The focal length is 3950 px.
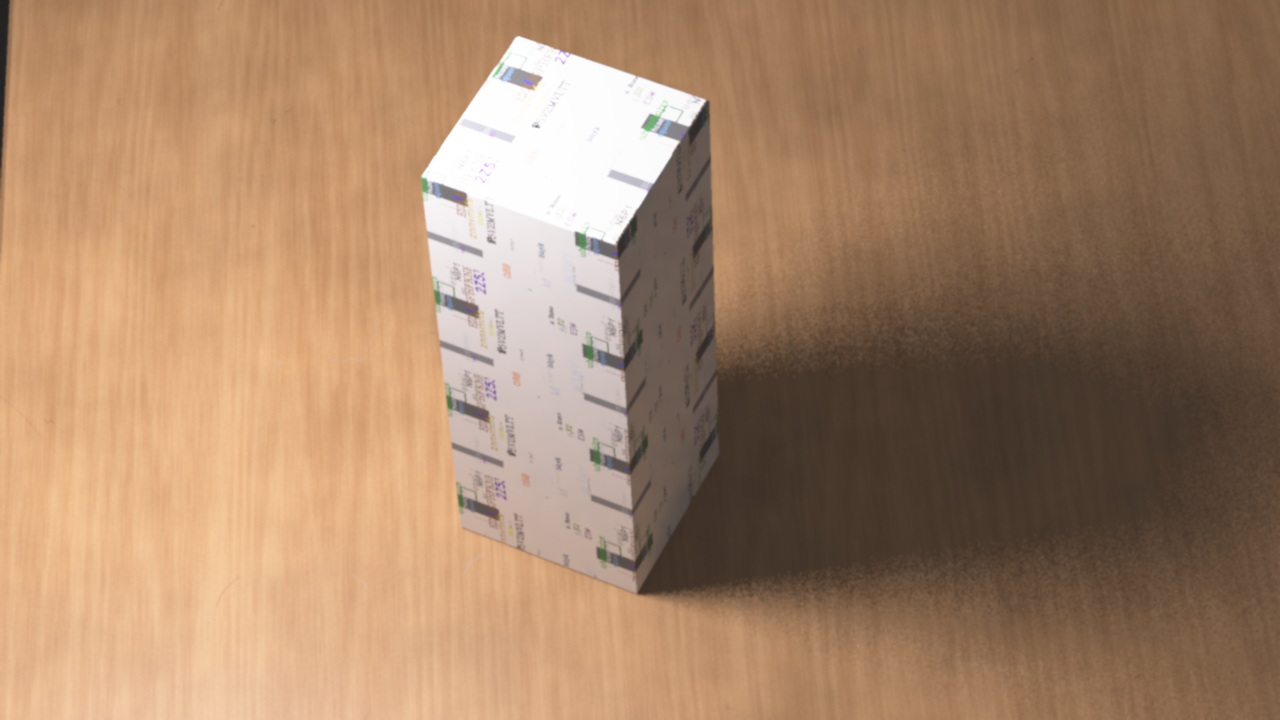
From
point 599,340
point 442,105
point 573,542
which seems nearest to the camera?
point 599,340

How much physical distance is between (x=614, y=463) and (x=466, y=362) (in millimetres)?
61

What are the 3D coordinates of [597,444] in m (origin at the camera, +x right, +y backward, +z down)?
(-0.014, -1.335, 0.029)

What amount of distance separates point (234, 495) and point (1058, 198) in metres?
0.334

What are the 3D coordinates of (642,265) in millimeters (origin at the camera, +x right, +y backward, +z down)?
(1, -1276, -31)

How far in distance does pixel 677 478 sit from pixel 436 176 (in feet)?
0.593

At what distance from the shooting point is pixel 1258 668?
4.487 ft

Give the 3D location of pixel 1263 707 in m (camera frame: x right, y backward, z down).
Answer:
(0.214, -1.357, 0.119)

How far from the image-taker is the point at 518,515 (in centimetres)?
139.2

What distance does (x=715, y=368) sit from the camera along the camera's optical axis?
4.565 ft

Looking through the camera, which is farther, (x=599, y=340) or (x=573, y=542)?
(x=573, y=542)

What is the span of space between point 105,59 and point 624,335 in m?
0.367

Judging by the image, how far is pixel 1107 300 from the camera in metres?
1.472

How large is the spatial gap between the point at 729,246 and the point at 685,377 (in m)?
0.142

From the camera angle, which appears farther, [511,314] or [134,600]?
[134,600]

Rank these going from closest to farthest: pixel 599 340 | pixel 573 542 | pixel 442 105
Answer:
1. pixel 599 340
2. pixel 573 542
3. pixel 442 105

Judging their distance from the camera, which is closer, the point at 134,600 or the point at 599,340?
the point at 599,340

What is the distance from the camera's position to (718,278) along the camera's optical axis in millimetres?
1484

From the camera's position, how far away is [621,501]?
53.33 inches

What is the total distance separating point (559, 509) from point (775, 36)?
0.887ft

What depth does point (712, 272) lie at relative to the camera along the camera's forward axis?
4.428ft

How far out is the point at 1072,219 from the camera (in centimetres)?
149.7

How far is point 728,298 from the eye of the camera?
1478mm
